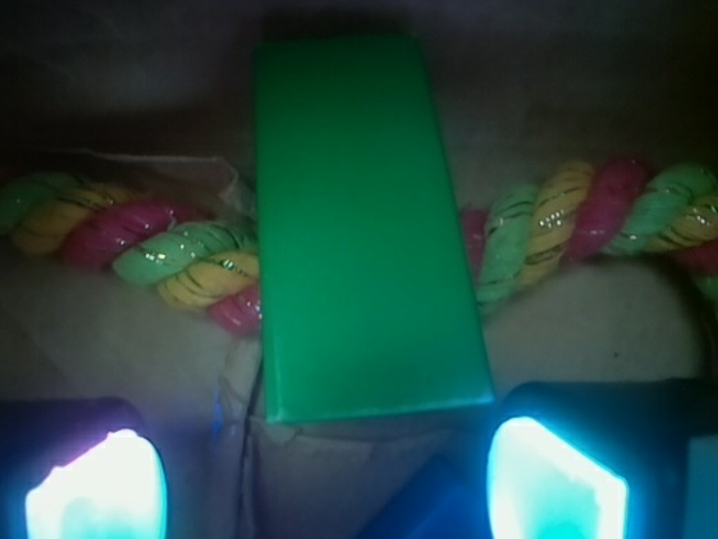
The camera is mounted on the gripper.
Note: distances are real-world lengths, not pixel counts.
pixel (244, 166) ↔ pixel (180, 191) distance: 1.3cm.
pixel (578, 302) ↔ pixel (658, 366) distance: 2.3cm.
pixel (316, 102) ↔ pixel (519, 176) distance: 4.8cm.
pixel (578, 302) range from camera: 10.1cm.
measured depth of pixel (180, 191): 8.1cm.
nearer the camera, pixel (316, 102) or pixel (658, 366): Pixel (316, 102).
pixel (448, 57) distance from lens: 9.1cm.
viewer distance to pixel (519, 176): 9.9cm.
